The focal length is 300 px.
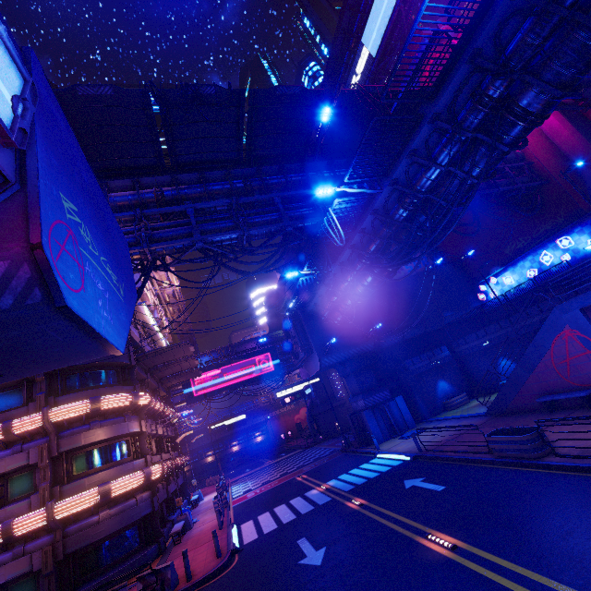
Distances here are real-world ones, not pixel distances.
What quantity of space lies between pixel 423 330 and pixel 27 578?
33.1m

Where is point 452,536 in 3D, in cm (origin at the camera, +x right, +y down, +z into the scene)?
(453, 696, 855)

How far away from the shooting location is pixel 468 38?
28.8 ft

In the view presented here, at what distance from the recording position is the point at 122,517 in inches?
636

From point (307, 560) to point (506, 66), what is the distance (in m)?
17.5

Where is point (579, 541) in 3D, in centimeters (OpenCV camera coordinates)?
(629, 545, 654)

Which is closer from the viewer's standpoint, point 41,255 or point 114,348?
point 41,255

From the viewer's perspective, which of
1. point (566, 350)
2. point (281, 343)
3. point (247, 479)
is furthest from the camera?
point (281, 343)

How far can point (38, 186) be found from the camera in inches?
199

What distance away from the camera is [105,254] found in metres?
8.52

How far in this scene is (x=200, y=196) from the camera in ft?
55.3

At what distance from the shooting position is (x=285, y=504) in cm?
1823

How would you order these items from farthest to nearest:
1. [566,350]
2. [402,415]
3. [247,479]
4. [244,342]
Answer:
[244,342] > [247,479] > [402,415] > [566,350]

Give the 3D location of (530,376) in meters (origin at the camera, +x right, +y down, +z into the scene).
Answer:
(12.94, 4.45, 16.27)

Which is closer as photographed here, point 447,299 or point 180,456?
point 180,456

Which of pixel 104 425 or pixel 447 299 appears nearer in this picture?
pixel 104 425

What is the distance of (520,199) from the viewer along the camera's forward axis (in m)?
25.9

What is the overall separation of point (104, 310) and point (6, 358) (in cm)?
191

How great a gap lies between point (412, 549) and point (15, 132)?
13233mm

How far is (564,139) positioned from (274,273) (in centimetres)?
6243

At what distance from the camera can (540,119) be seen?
32.8ft

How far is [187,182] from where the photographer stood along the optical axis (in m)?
17.4

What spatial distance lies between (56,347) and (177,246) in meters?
9.97
